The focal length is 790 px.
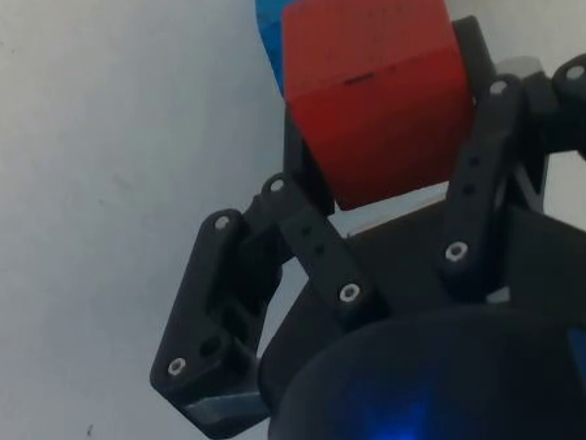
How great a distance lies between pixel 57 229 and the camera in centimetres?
39.4

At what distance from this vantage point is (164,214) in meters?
0.391

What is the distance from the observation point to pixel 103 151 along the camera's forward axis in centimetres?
35.9

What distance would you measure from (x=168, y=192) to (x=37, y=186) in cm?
6.0

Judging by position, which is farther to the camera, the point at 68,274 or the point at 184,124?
the point at 68,274

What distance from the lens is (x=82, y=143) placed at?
354 millimetres

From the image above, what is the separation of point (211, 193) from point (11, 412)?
0.236m

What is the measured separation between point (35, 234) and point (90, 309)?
6.5 centimetres

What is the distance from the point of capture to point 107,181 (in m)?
0.372

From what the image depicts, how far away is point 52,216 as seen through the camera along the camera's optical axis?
38.7cm

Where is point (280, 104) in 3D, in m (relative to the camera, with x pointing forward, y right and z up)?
(0.346, -0.005, 0.051)

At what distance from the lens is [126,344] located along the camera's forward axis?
46.9cm

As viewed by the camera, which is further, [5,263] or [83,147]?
[5,263]

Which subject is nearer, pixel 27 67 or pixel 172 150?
pixel 27 67

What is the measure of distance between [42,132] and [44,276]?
0.101m

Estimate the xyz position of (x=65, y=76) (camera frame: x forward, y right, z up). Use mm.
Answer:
(328, -94, 59)

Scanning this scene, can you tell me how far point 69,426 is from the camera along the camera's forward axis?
0.533m

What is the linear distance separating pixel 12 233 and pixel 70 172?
0.053 meters

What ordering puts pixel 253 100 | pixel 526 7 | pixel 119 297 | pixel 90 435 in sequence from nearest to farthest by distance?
pixel 526 7
pixel 253 100
pixel 119 297
pixel 90 435

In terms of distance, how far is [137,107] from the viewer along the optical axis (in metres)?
0.341

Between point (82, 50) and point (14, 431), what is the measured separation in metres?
0.314

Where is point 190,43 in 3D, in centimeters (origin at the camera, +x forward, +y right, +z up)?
(32.0, -4.1, 7.1)

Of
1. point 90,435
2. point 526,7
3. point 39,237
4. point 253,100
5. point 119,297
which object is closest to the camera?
point 526,7
